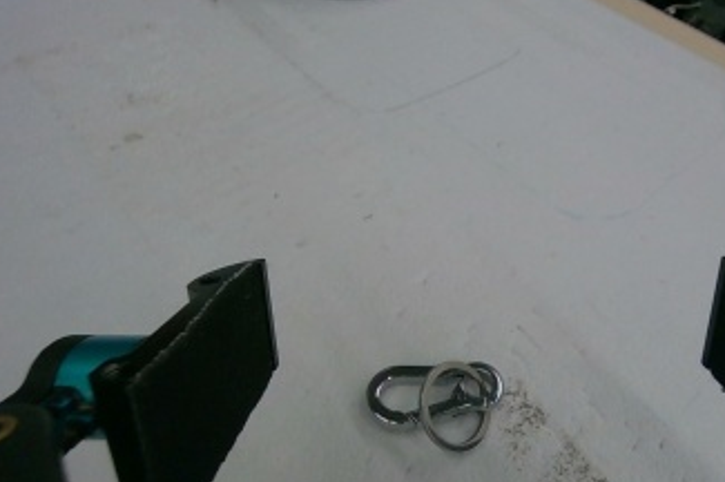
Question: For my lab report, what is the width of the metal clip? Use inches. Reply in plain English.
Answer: To grasp the metal clip, the gripper must open about 1.0 in.

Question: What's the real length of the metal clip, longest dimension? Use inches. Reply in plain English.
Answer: The overall length of the metal clip works out to 1.7 in.

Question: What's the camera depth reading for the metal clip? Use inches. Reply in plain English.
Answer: The depth of the metal clip is 6.6 in.

